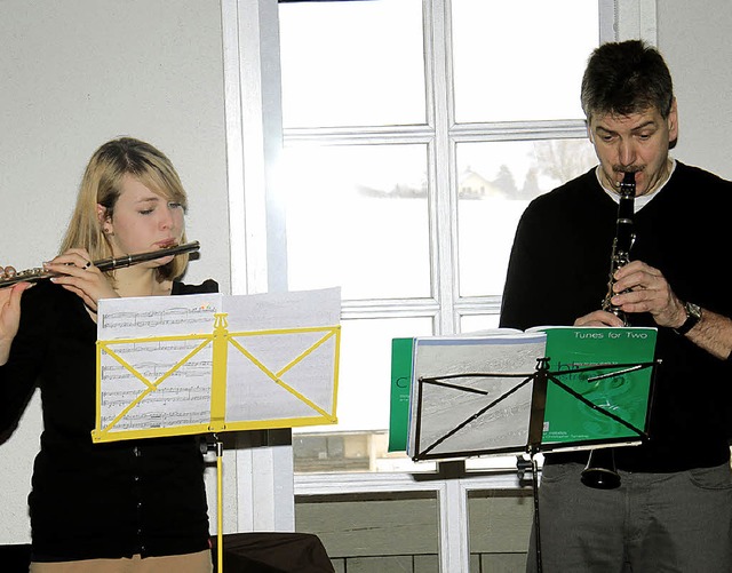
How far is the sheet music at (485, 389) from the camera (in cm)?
312.1
